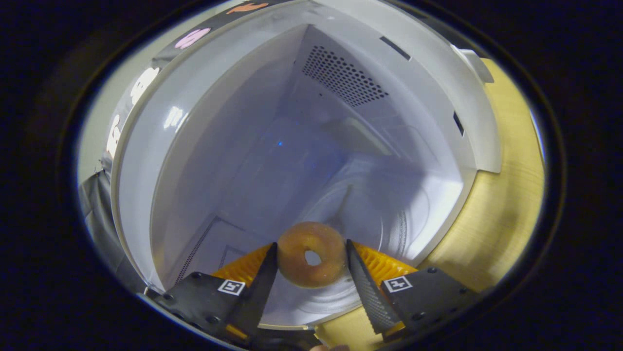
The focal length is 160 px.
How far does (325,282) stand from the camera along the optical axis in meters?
0.095

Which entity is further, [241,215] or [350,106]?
[241,215]

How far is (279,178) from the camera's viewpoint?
0.983 feet

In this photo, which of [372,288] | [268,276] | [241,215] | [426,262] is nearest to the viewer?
[372,288]

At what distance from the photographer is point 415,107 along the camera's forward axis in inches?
2.71

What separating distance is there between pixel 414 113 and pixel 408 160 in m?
0.076

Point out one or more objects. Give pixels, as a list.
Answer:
- white box-shaped microwave oven (341, 122)
- round glass turntable (389, 219)

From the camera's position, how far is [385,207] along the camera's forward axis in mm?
156

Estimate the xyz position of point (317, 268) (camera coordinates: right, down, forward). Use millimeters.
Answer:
(4, 77, 101)

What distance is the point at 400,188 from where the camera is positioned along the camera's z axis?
0.502 ft

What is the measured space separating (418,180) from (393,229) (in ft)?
0.205

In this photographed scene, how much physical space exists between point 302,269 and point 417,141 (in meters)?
0.142

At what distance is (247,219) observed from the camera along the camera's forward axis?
278 mm

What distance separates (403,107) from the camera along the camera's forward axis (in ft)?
0.250

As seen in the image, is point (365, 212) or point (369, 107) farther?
point (365, 212)

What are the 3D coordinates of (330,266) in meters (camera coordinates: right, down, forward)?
(0.014, 0.076, 0.102)

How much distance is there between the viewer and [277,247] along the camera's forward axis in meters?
0.119

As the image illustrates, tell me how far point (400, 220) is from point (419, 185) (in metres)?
0.046
